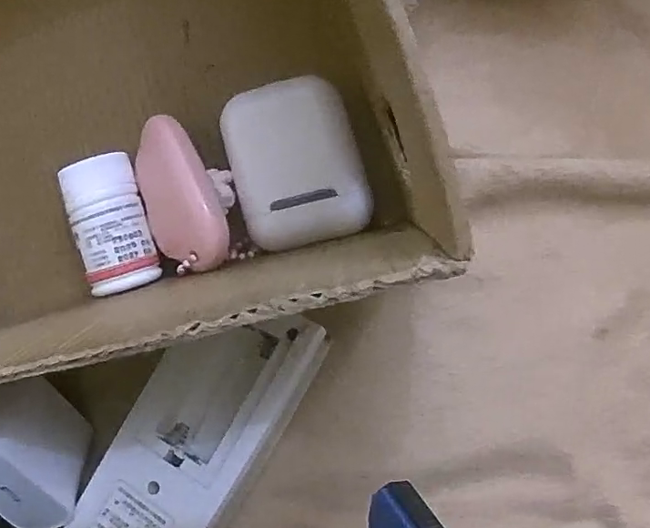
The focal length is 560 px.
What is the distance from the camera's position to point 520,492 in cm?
15.9

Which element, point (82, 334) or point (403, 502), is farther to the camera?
point (82, 334)

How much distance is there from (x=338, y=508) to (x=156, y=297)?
8.7 cm

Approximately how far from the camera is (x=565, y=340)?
17.1 centimetres

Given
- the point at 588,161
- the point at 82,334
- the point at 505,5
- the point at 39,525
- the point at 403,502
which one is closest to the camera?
the point at 403,502

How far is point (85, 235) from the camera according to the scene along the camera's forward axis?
6.91 inches

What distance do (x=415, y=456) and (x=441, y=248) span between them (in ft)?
0.270

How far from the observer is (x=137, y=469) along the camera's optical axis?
0.533ft

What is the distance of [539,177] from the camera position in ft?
0.611

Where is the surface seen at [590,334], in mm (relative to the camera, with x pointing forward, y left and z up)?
(170, -89, -20)

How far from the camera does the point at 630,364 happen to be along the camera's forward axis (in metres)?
0.165

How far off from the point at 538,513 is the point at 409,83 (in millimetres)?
133

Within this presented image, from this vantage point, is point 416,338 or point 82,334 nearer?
point 82,334

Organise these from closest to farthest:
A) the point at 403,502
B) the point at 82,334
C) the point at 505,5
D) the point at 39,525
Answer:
the point at 403,502 < the point at 82,334 < the point at 39,525 < the point at 505,5

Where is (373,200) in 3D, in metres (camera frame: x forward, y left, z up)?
(0.182, -0.016, 0.021)

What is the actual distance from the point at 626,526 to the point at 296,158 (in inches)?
6.32

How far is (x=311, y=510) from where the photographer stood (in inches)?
6.51

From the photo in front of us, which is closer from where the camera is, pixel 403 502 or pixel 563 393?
pixel 403 502

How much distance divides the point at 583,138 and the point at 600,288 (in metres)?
0.054

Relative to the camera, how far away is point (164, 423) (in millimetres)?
168

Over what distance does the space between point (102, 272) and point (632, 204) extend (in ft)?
0.616

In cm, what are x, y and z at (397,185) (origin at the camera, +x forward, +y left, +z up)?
(17.8, -2.4, 2.5)

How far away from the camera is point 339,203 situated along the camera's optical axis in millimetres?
177
